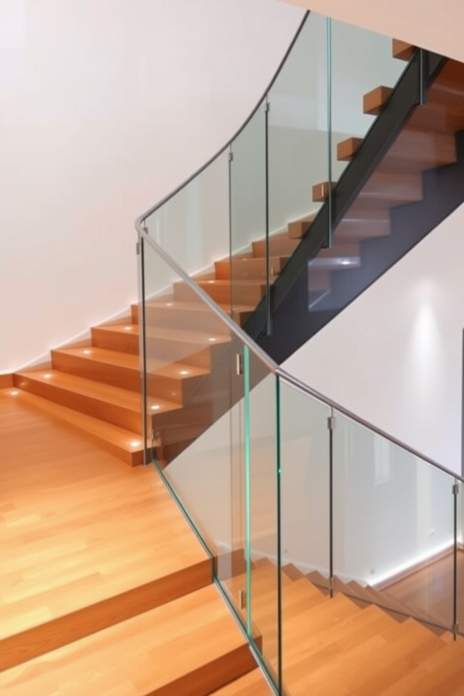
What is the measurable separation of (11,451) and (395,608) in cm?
240

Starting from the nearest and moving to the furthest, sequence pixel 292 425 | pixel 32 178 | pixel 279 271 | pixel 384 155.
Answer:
pixel 292 425
pixel 384 155
pixel 279 271
pixel 32 178

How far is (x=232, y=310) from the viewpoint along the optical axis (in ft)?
11.7

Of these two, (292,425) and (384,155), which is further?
(384,155)

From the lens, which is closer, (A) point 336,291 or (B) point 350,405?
(A) point 336,291

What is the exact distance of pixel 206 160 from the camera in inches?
207

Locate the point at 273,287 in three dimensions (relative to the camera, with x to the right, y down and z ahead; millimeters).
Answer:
(266, -384, 3383)

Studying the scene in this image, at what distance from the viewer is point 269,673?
1.92 m

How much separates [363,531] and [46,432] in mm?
1988

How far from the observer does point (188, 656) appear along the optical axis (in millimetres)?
1833

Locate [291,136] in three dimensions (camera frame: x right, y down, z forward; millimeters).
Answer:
(379, -1354, 3418)

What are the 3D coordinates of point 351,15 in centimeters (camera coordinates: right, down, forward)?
(30, -83, 133)

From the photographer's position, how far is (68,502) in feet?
8.29

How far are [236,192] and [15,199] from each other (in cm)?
192

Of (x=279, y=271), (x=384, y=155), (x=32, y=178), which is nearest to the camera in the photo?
(x=384, y=155)

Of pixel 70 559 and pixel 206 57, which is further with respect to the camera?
pixel 206 57

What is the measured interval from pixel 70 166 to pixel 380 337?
310 centimetres

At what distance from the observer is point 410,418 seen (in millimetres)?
5203

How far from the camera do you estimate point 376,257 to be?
11.4 feet

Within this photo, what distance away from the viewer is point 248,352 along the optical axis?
2062 millimetres

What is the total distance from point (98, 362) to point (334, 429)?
2.02 m

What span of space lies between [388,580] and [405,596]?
5.1 inches

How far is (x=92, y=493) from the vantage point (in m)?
2.61
